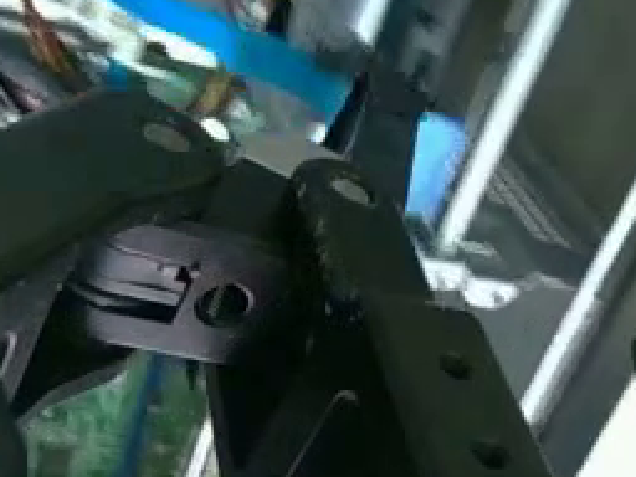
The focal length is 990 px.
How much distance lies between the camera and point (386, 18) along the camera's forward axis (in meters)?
0.23

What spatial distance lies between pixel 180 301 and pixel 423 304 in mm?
27

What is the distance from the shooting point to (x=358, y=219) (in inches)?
4.32

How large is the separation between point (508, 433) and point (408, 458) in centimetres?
1.0

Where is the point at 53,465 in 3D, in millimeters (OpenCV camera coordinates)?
(-111, 97, 441)

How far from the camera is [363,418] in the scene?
85mm

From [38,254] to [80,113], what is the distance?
2.5cm

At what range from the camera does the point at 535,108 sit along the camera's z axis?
13.28 inches

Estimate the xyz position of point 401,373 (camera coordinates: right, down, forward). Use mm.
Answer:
(7, 11, 83)

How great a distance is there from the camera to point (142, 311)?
10.5 cm

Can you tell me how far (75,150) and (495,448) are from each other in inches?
1.96

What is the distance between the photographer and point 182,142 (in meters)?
0.11

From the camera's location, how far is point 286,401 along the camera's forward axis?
3.97 inches

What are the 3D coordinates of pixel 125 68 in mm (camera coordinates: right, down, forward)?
(-56, -51, 309)

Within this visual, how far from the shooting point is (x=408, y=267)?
105 mm

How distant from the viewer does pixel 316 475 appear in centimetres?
9.3
